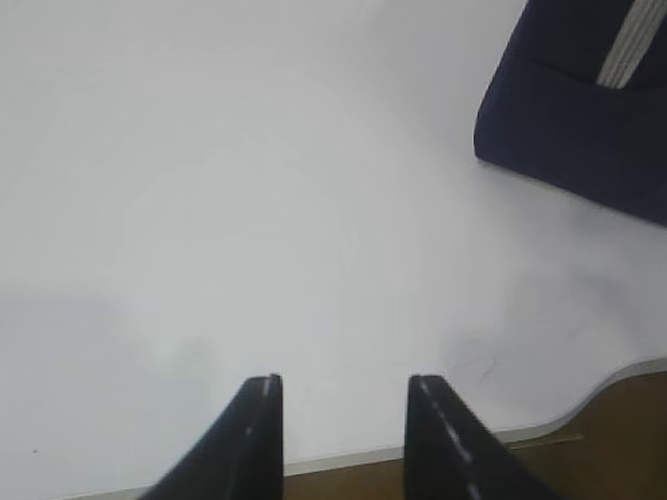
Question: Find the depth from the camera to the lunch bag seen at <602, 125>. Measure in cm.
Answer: Approx. 37.6 cm.

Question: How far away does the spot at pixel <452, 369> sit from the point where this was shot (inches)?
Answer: Approx. 14.1 in.

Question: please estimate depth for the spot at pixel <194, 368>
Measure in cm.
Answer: Approx. 36.9 cm.

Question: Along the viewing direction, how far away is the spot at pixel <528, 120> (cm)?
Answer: Approx. 39.1 cm.

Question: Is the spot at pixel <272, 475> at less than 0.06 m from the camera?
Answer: No.

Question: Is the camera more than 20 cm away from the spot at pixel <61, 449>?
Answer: Yes.

